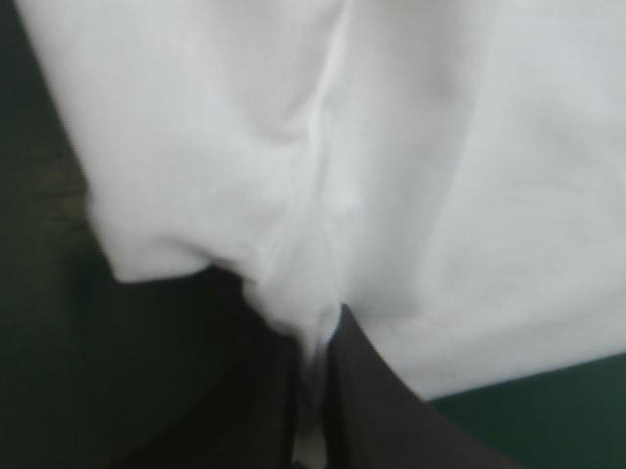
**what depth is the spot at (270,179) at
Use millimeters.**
103 mm.

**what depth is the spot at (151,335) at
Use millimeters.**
110 mm.

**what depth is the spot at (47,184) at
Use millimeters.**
98 mm.

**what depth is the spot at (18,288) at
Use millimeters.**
103 mm.

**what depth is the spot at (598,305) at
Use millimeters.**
117 mm.

